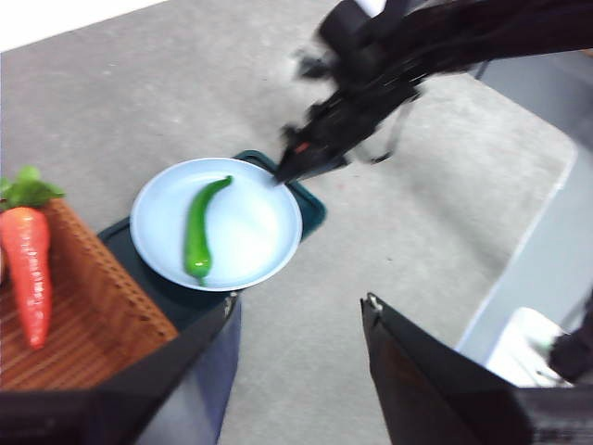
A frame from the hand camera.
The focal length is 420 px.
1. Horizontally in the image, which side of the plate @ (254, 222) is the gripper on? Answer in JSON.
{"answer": "right"}
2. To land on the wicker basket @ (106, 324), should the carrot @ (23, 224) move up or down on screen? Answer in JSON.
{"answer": "down"}
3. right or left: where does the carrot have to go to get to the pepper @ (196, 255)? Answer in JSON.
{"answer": "right"}
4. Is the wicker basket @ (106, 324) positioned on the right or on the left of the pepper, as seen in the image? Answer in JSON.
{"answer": "left"}
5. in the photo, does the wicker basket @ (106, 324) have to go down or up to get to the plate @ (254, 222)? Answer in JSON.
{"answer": "up"}
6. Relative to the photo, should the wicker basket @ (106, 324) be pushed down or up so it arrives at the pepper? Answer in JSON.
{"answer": "up"}
